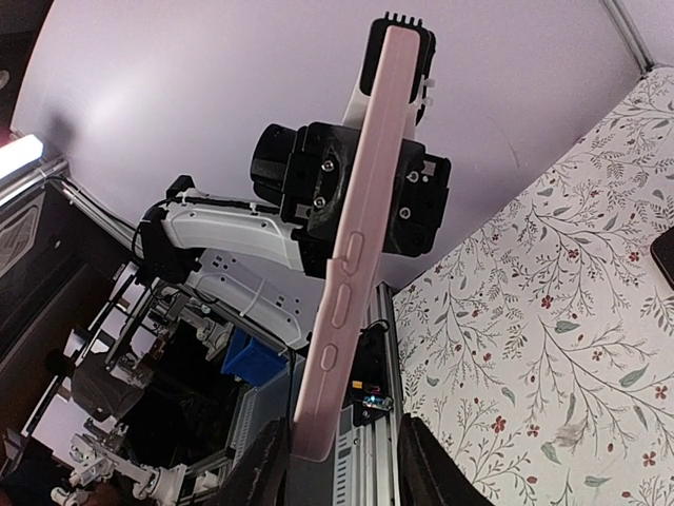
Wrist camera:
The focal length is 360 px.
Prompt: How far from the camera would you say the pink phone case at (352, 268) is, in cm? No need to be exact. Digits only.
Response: 9

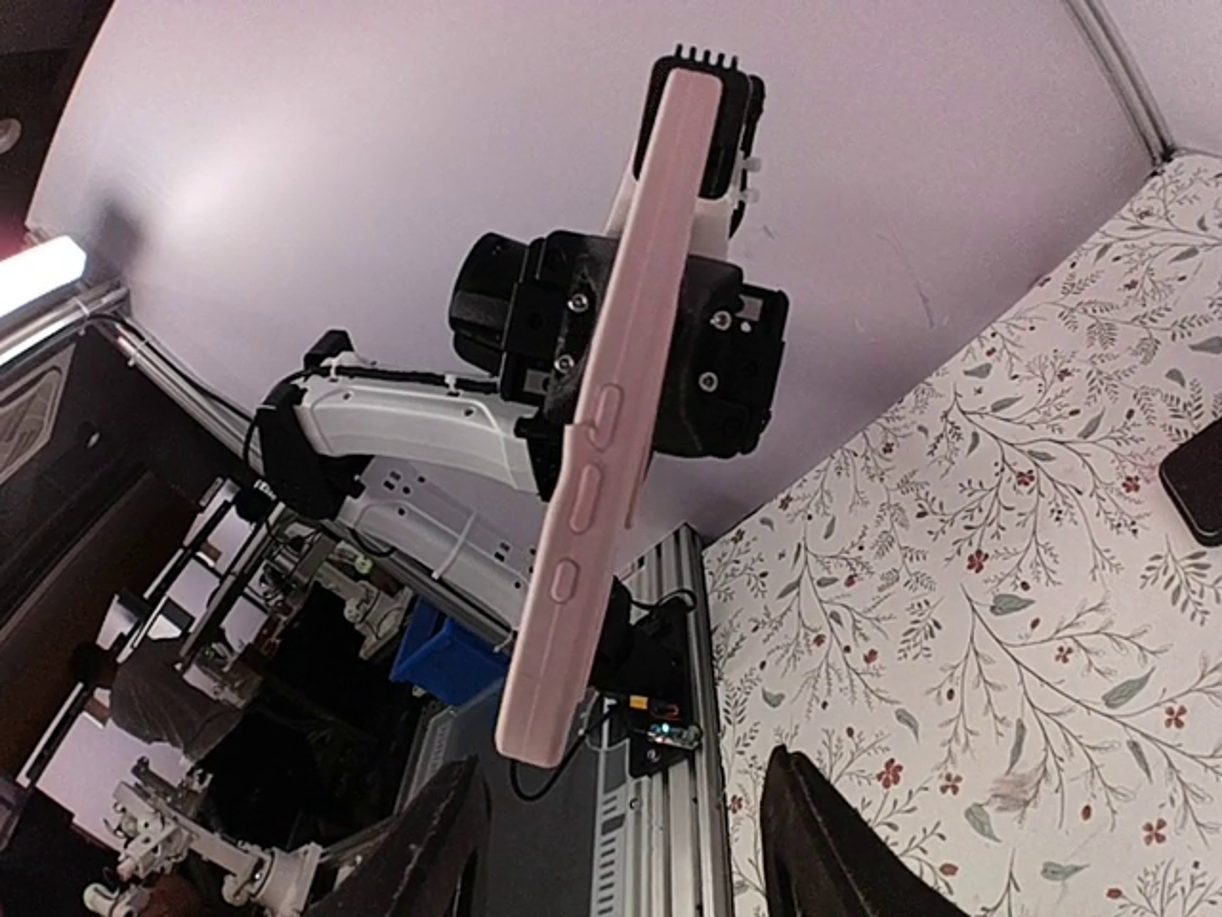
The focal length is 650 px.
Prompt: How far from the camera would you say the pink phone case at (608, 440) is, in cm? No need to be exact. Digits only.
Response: 11

